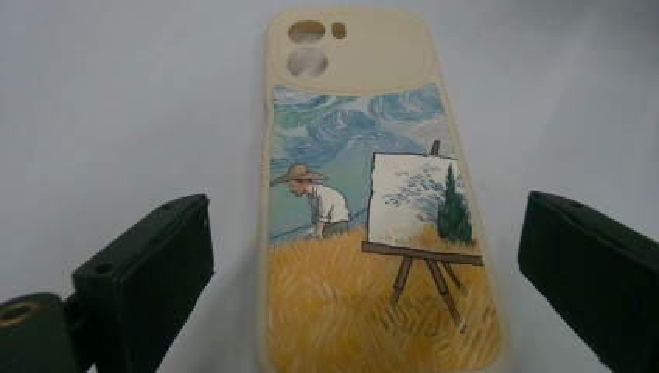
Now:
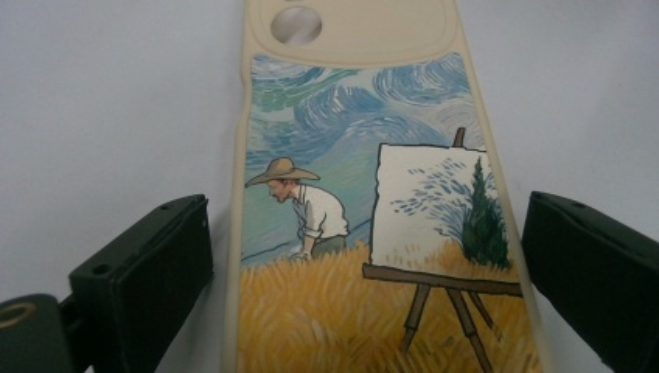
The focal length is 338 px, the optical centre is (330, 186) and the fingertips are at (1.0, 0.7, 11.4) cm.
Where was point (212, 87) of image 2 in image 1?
[239, 110]
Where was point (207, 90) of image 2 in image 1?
[235, 113]
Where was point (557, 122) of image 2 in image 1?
[515, 136]
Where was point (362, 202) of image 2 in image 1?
[360, 196]
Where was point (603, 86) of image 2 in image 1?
[552, 109]
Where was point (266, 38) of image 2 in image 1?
[283, 72]
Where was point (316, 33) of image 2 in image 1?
[322, 68]
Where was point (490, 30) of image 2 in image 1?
[462, 64]
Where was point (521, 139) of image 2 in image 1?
[486, 150]
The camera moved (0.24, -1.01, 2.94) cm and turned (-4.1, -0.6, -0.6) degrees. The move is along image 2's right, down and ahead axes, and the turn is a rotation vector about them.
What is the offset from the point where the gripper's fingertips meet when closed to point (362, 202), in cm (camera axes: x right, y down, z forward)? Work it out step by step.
In image 1: (360, 196)
Lens distortion: small
Without the rotation = (360, 196) rotated by (4.1, 0.6, 0.6) degrees = (364, 172)
Shift in y = 172 - 202 = -30 px
Pixels from centre = 172 - 186 = -14 px
Depth = (focal length · move down - pixels from centre · move ahead) / shift = (338 · (-1.01) - (-14) · 2.94) / (-30) = (-341.38 - (-41.16)) / (-30) = -300.22 / (-30) = 10.0 cm
Right of the camera = (x - centre x) · depth / focal length = (362 - 330) · 10.0 / 338 = 0.9 cm
Down from the camera = (y - centre y) · depth / focal length = (202 - 186) · 10.0 / 338 = 0.5 cm
From the fingertips = (right, down, depth) - fingertips = (0.9, 0.5, 10.0) - (1.0, 0.7, 11.4) = (-0.1, -0.2, -1.4) cm
Is that point where the fingertips would close? yes
